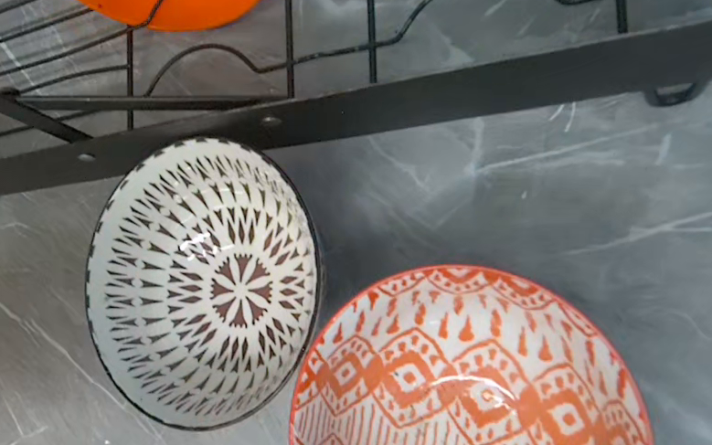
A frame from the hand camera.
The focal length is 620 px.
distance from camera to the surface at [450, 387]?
approx. 25.9cm

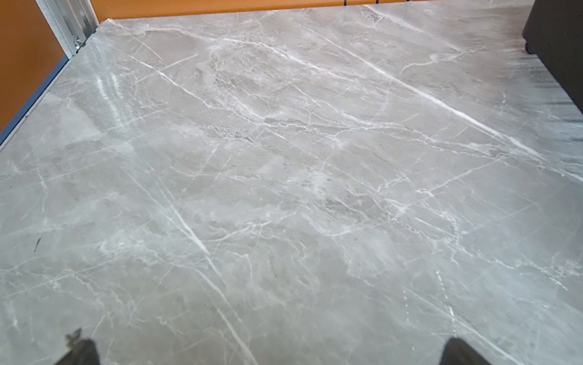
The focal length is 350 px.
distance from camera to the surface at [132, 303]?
approx. 18.8cm

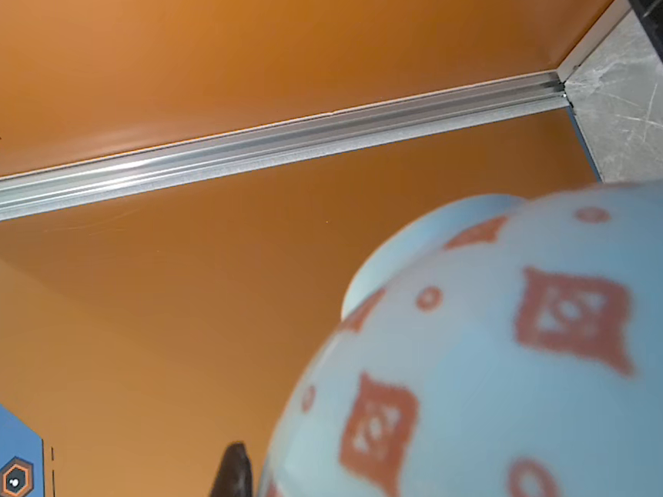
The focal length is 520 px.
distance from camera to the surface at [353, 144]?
approx. 75.3cm

